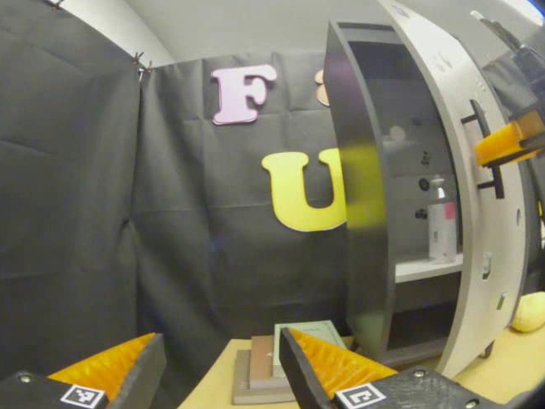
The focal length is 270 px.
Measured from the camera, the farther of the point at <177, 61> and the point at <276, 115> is the point at <177, 61>.
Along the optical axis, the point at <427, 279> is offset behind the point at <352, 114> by 12.6 cm.
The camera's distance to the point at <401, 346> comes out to 49.1 cm.
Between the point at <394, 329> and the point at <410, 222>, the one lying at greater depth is the point at <410, 222>.
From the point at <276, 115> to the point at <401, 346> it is 100.5 cm.
